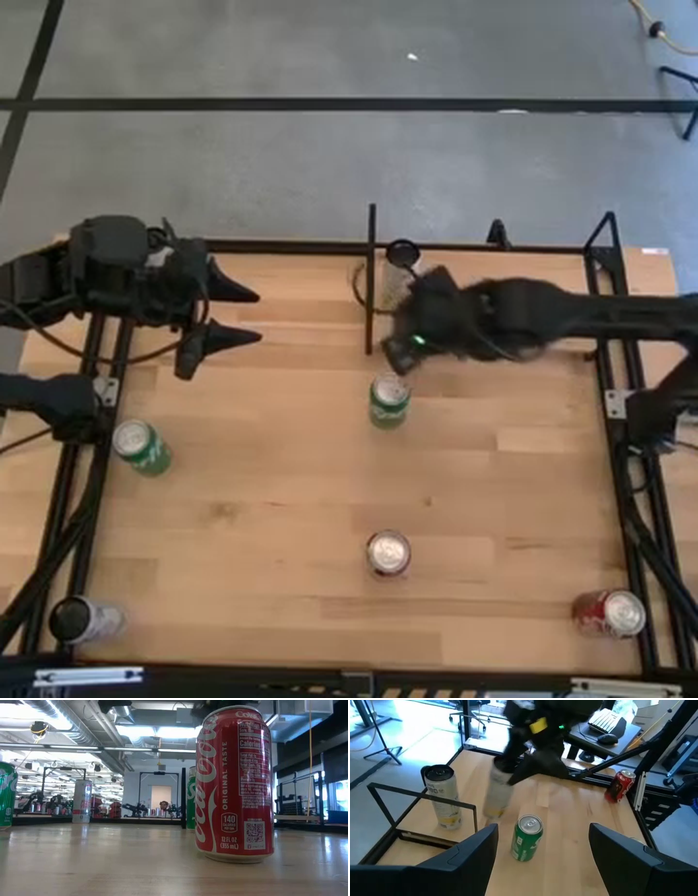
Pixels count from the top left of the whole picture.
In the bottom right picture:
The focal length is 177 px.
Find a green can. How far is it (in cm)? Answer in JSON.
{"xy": [527, 838], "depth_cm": 37.4}
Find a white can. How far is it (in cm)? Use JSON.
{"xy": [443, 796], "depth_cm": 34.2}
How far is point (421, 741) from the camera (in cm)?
241.2
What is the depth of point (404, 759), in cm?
205.1
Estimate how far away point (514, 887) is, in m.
0.402
